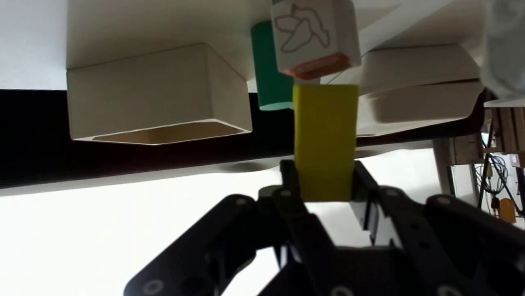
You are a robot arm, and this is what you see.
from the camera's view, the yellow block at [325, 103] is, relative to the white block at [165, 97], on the right.
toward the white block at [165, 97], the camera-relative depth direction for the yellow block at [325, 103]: farther
